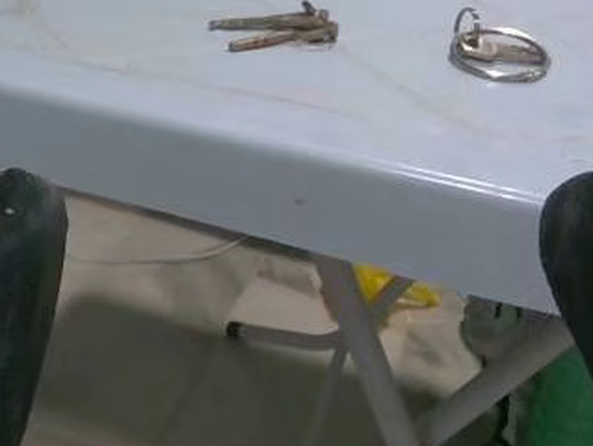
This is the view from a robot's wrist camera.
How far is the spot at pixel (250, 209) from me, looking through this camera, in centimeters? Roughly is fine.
Depth: 27 centimeters.
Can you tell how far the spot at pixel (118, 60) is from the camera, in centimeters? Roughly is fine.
The spot at pixel (118, 60) sits about 30 centimeters away.
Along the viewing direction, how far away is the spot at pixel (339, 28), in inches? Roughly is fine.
Roughly 14 inches.
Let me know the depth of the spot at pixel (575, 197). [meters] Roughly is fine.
Depth: 0.10 meters.
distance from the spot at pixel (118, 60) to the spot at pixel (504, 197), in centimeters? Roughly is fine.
That's roughly 16 centimeters.
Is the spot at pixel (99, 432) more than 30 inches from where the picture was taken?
yes
